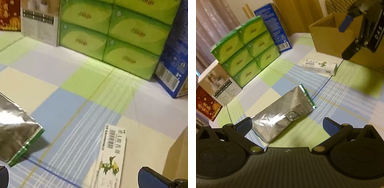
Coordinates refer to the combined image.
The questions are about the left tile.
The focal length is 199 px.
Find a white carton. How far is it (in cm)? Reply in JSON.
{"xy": [109, 165], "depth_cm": 27.5}
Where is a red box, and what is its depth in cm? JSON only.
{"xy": [5, 7], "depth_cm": 47.9}
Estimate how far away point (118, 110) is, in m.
0.384
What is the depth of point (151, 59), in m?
0.408
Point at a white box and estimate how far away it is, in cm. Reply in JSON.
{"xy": [40, 8], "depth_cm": 44.4}
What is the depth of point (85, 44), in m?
0.468
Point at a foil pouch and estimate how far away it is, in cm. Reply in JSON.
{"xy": [0, 120], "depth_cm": 28.8}
